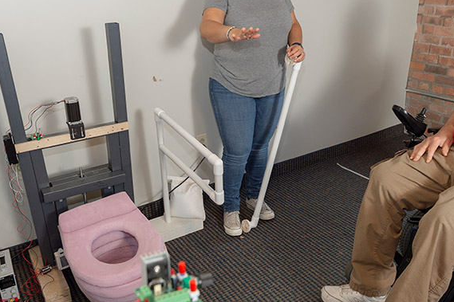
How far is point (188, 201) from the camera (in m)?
2.367
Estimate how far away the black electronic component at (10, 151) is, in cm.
183.1
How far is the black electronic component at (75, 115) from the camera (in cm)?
185.2
